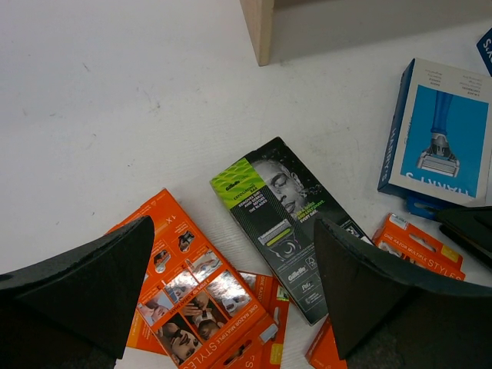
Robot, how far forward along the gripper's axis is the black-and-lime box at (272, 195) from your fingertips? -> roughly 11.7 cm
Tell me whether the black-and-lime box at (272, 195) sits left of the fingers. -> nope
